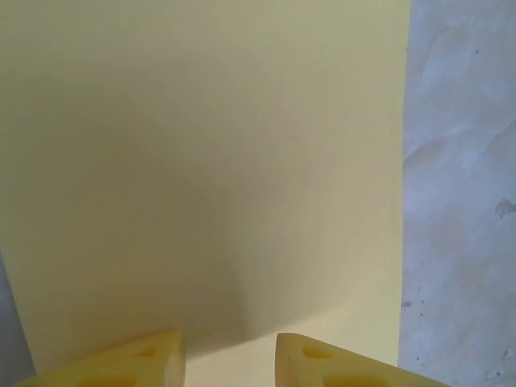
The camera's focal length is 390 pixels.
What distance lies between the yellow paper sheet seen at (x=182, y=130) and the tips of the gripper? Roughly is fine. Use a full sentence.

The straight-line distance between the gripper tips and the yellow paper sheet is 5 cm.

